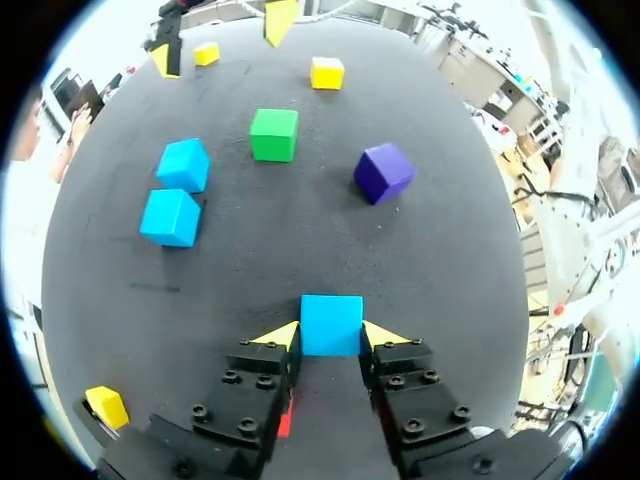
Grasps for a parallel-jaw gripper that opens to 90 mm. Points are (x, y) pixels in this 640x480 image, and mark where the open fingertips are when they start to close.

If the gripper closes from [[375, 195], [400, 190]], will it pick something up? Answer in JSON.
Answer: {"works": false, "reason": "too_narrow"}

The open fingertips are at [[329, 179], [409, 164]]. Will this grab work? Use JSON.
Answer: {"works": true}

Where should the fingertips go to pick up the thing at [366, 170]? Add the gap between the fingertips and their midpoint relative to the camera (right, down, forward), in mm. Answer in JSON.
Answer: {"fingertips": [[357, 201], [413, 186]], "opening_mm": 54, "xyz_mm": [44, -39, 152]}

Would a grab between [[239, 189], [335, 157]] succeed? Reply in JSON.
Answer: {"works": false, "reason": "slips"}

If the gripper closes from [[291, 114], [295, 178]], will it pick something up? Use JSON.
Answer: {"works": true}

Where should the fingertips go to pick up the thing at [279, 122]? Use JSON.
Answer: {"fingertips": [[243, 142], [309, 144]]}

